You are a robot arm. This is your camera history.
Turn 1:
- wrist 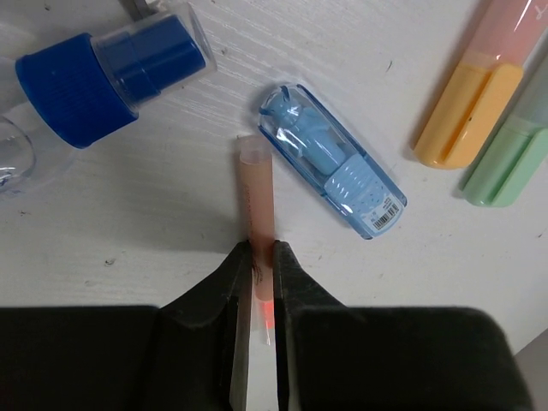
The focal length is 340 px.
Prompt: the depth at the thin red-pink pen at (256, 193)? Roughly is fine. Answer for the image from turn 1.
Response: about 124 millimetres

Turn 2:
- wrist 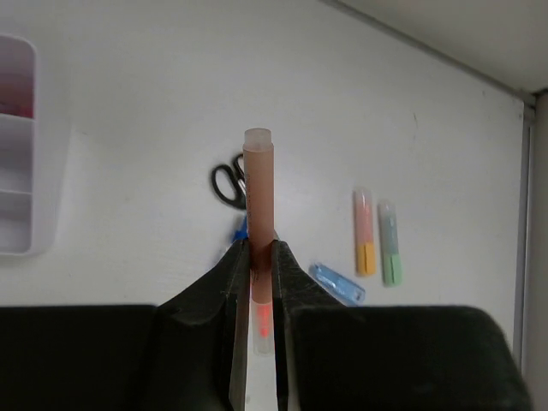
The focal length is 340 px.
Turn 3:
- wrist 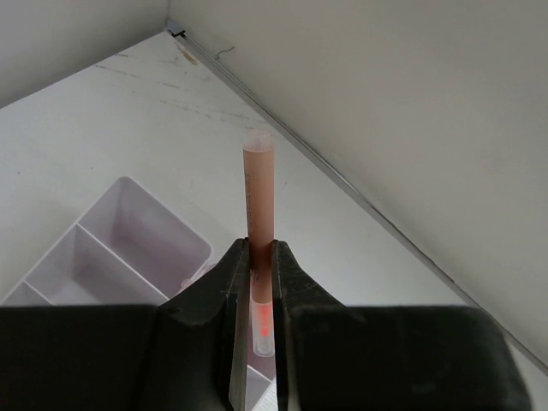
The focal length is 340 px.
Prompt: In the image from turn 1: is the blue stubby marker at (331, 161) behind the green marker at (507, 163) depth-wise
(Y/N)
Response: N

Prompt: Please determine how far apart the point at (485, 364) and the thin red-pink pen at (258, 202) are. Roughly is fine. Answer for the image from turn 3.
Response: about 99 millimetres

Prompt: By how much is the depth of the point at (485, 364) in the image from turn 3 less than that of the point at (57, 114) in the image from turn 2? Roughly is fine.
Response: 307 millimetres

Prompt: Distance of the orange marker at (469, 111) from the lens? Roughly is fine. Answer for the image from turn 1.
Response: about 123 millimetres

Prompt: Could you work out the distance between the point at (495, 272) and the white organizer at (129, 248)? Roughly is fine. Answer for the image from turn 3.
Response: about 502 millimetres

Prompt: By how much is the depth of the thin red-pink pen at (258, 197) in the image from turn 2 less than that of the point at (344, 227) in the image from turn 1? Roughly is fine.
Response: 37 millimetres

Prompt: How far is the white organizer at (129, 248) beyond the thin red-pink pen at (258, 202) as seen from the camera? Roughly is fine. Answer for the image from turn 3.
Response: about 234 millimetres

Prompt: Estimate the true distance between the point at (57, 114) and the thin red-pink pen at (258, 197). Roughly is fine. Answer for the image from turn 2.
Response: about 317 millimetres

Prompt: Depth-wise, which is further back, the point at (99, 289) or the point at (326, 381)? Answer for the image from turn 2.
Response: the point at (99, 289)

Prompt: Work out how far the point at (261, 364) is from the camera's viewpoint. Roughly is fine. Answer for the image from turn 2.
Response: about 401 millimetres

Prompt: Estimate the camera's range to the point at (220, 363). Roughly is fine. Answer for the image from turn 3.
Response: about 56 millimetres

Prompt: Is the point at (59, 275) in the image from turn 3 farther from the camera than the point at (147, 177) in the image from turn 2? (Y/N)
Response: N

